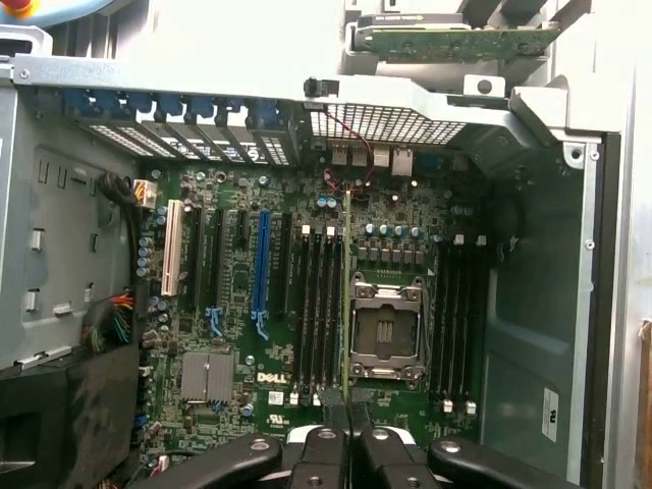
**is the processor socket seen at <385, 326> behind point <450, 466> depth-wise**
yes

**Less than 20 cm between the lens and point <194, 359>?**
no

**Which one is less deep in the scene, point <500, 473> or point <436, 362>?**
point <500, 473>

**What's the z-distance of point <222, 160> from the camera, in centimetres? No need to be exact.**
36

